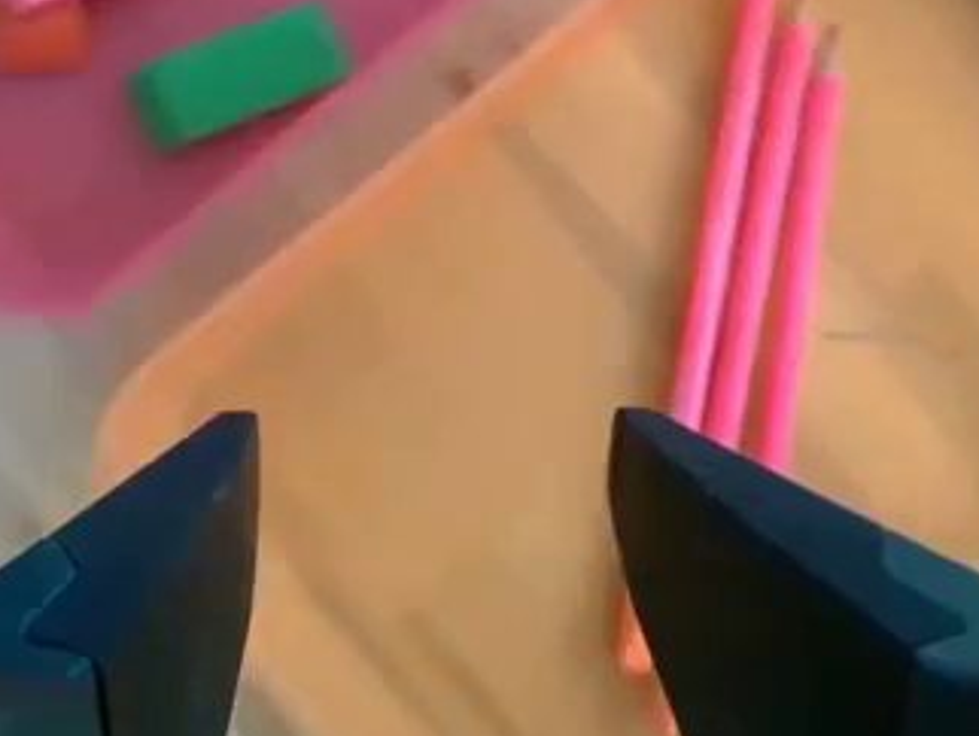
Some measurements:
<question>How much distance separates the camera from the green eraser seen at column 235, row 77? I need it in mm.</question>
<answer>224 millimetres.</answer>
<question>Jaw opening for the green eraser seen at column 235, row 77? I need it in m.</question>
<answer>0.020 metres.</answer>
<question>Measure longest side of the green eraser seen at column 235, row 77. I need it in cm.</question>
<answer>4.9 centimetres.</answer>
